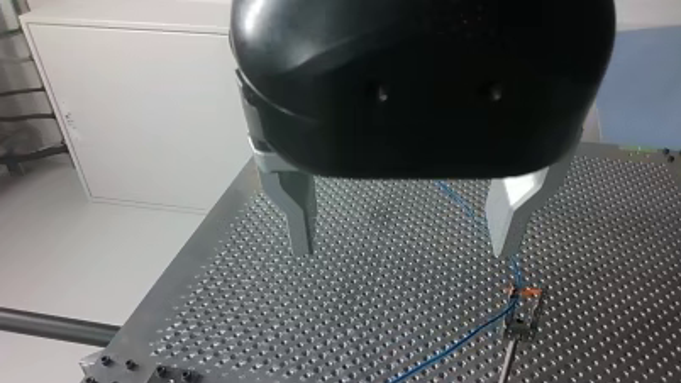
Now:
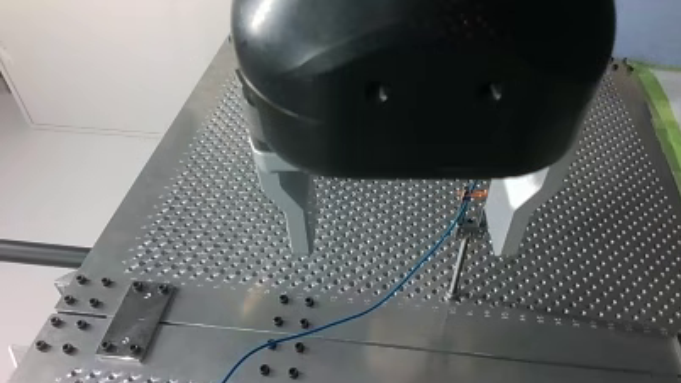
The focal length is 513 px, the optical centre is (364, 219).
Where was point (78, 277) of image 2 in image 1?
[103, 357]
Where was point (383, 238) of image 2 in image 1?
[422, 330]
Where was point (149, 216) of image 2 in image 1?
[183, 296]
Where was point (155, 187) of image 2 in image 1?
[192, 266]
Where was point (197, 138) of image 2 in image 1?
[239, 218]
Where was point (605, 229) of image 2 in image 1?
[670, 334]
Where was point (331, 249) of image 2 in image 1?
[365, 341]
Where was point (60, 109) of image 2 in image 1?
[118, 184]
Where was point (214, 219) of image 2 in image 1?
[246, 302]
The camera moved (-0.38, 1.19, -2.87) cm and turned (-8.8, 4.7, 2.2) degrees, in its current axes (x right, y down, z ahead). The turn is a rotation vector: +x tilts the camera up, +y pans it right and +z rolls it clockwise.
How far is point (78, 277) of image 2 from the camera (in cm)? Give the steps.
In image 1: (103, 357)
Lens distortion: small
Corrected for the turn = (103, 357) rotated by (8.8, -4.7, -2.2) degrees = (61, 290)
Parallax in x = 61 - 78 = -17 px
Pixels from centre = 61 - 364 = -303 px
Depth = (focal length · move right - pixels from centre · move ahead) / parallax = (513 · (-0.38) - (-303) · (-2.87)) / (-17) = (-194.94 - 869.61) / (-17) = -1064.55 / (-17) = 62.6 cm
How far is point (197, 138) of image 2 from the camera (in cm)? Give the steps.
In image 1: (239, 218)
Lens distortion: small
Corrected for the turn = (239, 218) rotated by (8.8, -4.7, -2.2) degrees = (190, 143)
Parallax in x = 190 - 197 = -7 px, too small to triangulate
Depth by eye ≈ 82.0 cm
